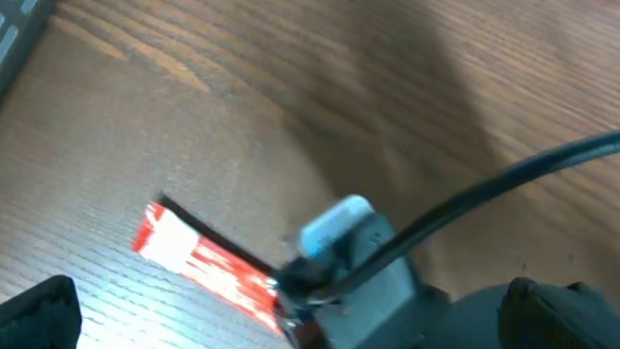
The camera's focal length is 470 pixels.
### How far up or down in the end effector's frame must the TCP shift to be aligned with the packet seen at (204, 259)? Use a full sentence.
In the gripper's frame, the vertical correction needed to align with the packet seen at (204, 259) is 138 mm down.

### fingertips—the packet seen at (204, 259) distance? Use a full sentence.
The distance separating the packet seen at (204, 259) from the fingertips is 229 mm.

